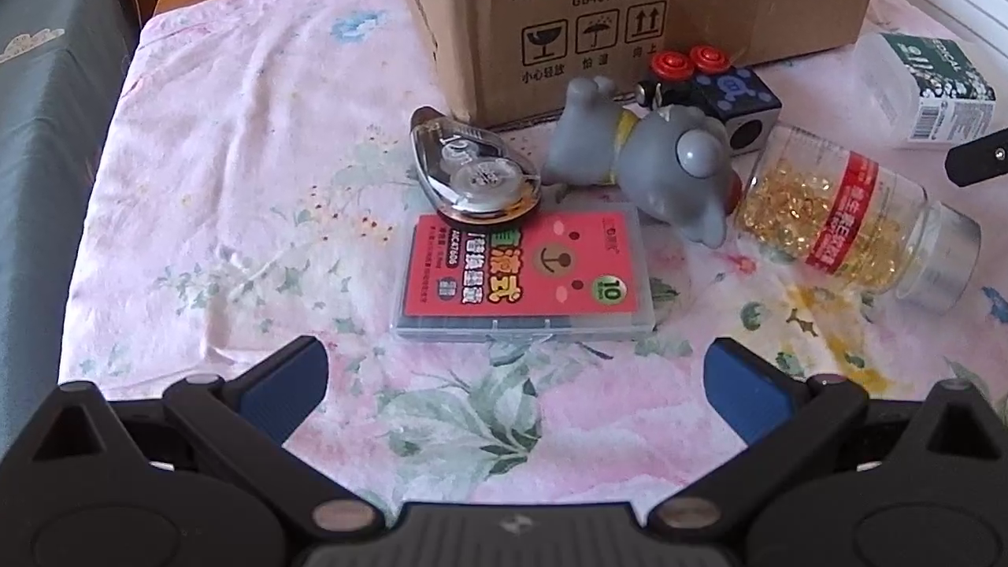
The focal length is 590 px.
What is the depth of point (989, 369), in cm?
16.9
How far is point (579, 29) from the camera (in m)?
0.237
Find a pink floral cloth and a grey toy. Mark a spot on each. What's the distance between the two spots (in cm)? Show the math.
Pink floral cloth: pixel (253, 202), depth ≈ 23.9 cm
Grey toy: pixel (669, 160), depth ≈ 19.5 cm
Difference across the image ≈ 16.7 cm
Depth difference = 23.9 - 19.5 = 4.4 cm
Total distance = sqrt(difference across the image^2 + depth difference^2) = sqrt(16.7^2 + 4.4^2) = 17.3 cm
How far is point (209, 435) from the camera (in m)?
0.073
